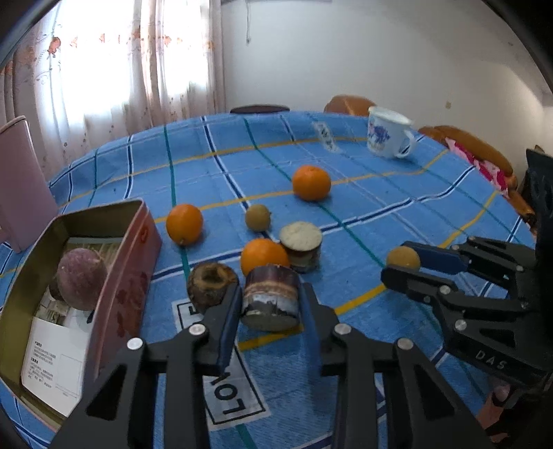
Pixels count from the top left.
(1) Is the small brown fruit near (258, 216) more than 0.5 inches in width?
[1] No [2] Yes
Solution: 2
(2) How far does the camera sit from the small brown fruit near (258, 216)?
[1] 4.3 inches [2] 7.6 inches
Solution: 2
